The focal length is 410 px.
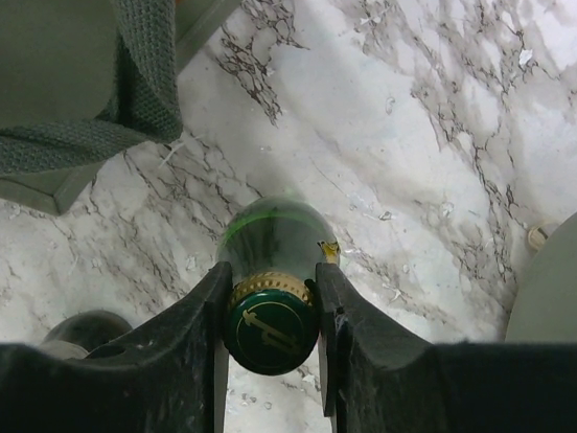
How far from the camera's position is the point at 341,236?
30.0 cm

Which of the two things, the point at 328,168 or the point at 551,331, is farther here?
the point at 328,168

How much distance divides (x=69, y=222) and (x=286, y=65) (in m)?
0.193

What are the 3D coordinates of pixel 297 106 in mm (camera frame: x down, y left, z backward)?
(-78, -6, -293)

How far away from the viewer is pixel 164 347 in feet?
0.249

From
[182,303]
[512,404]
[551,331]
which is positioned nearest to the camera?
[512,404]

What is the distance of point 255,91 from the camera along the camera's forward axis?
29.2 centimetres

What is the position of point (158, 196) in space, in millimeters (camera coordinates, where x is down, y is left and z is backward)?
(-15, 93, -297)

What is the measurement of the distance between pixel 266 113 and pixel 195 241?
10.4 cm

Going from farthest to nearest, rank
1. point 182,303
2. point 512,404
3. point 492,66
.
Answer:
point 492,66, point 182,303, point 512,404

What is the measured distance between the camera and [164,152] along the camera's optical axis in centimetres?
29.5

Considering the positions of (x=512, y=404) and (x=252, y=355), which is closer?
(x=512, y=404)

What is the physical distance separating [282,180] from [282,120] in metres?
0.042

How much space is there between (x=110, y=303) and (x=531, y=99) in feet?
1.121

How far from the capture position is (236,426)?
1.016 feet

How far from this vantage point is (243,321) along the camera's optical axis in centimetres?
11.3

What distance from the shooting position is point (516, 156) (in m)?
0.297

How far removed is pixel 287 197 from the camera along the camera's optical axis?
0.298 meters

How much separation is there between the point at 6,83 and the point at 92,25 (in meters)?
0.071

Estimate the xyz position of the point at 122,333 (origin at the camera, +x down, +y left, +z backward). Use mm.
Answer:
(82, 117, -292)

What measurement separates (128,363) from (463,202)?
282 millimetres

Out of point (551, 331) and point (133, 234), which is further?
point (133, 234)

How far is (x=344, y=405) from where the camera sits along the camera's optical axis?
0.289 ft
